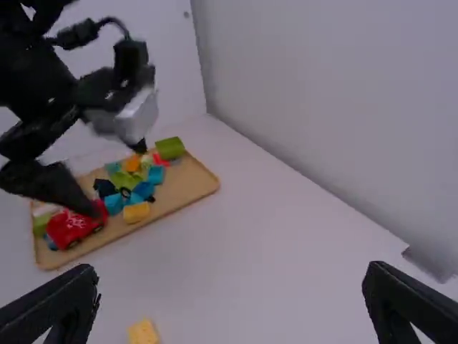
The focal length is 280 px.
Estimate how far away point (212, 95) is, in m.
0.941
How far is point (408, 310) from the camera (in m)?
0.072
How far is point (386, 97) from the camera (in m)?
0.429
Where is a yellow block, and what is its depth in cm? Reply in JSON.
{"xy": [142, 332], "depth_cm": 37.7}
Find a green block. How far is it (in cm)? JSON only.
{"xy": [170, 148], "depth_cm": 71.1}
